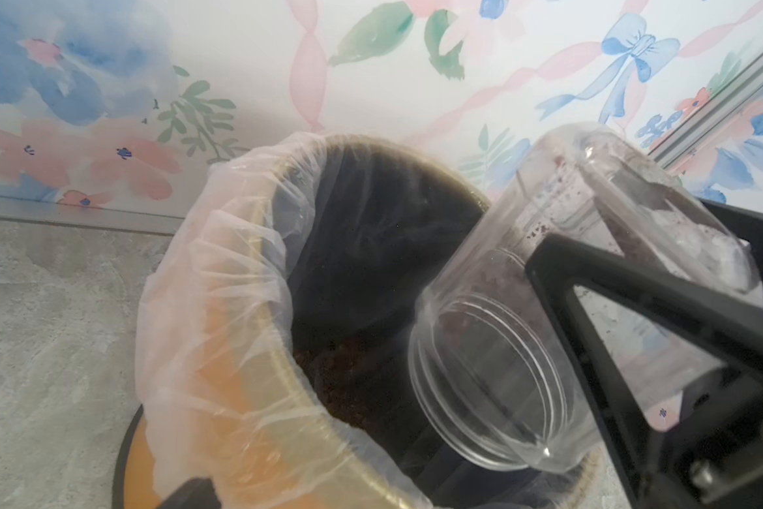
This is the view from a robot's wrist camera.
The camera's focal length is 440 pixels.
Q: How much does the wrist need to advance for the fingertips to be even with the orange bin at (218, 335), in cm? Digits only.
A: 5.9
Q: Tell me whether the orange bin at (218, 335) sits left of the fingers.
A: yes
